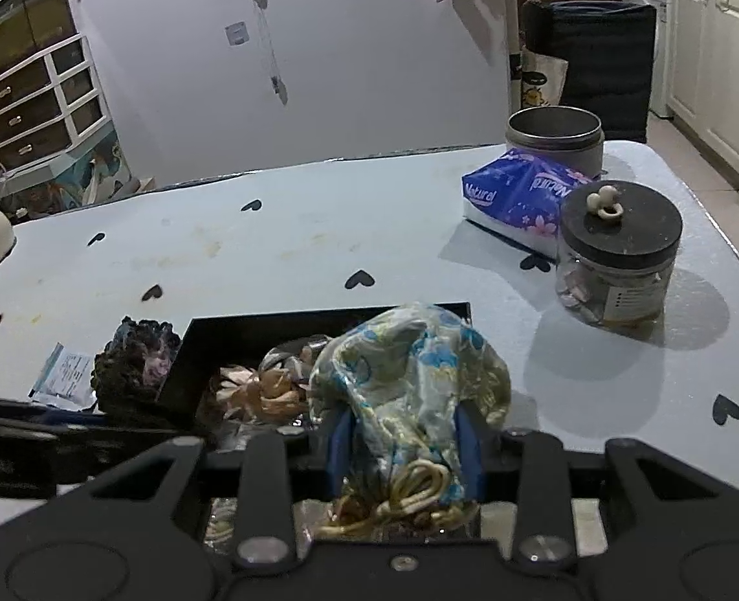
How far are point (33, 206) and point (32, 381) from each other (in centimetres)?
93.4

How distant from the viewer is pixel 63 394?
0.40 m

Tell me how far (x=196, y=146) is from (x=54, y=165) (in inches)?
16.82

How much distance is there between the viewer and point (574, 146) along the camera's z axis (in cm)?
45.7

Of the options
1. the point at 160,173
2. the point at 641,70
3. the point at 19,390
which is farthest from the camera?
the point at 160,173

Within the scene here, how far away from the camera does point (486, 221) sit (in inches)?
17.73

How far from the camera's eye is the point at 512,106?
3.832ft

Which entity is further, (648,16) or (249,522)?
(648,16)

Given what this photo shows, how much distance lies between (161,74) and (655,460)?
141.7cm

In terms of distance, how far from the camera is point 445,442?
119mm

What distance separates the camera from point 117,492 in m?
0.07

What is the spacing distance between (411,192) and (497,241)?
0.14 m

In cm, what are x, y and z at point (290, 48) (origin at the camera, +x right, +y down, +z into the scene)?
(-21.0, -63.4, 109.4)

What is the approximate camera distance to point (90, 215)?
699mm

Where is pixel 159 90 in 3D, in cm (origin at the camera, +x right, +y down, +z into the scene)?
(-60.8, -58.7, 118.6)

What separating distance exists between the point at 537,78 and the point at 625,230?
3.281 ft

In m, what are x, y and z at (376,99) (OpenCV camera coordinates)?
(0.013, -0.515, 1.162)

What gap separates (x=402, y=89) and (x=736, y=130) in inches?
59.10

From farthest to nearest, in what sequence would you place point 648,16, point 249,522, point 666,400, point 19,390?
point 648,16
point 19,390
point 666,400
point 249,522

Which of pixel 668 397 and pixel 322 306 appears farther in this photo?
pixel 322 306

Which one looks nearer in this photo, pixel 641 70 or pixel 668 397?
pixel 668 397

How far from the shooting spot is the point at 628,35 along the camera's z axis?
3.250 ft

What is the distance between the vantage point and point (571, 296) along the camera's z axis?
36.0cm
